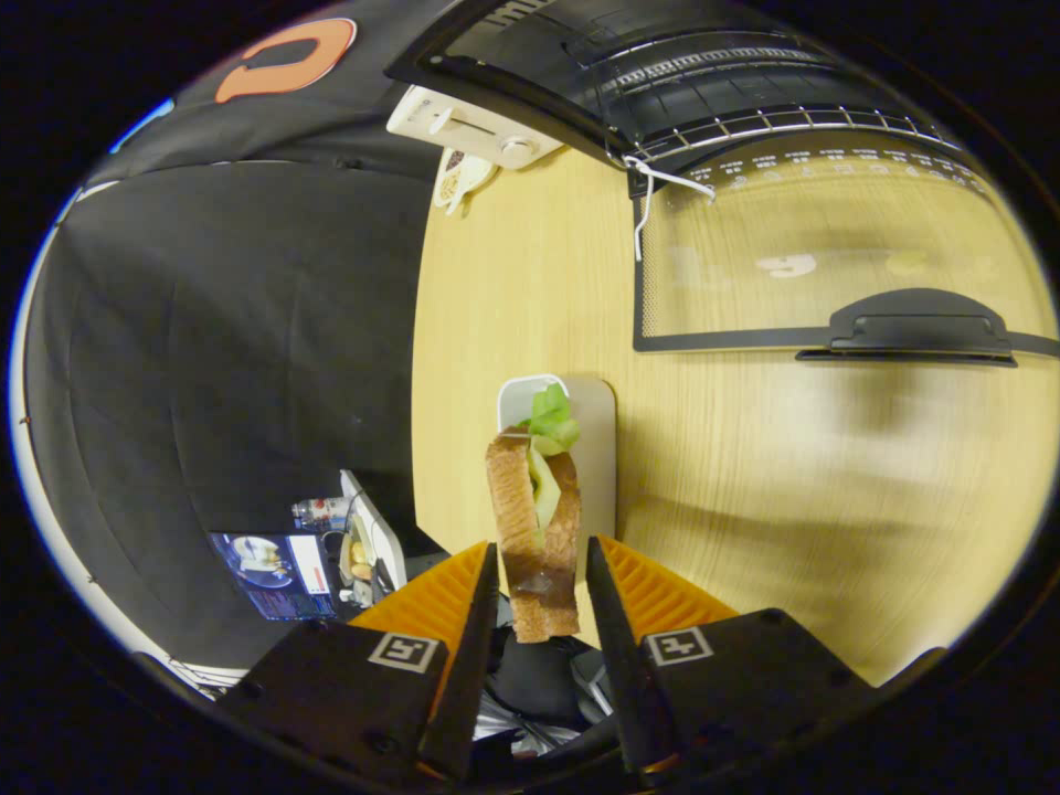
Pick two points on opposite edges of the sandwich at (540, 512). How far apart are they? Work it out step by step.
Real size: about 3.1 cm
Edges: (494, 514), (579, 512)
Size in pixels = sqrt((579 - 494)^2 + (514 - 512)^2) = 85 px
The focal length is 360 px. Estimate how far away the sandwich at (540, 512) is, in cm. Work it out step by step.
Depth = focal length * real size / size in pixels = 360 * 3.1 / 85 = 13.1 cm
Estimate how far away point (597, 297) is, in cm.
24.7
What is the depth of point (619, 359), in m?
0.233
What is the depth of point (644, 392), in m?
0.219
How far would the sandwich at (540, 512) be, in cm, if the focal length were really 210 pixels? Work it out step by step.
Depth = focal length * real size / size in pixels = 210 * 3.1 / 85 = 7.7 cm
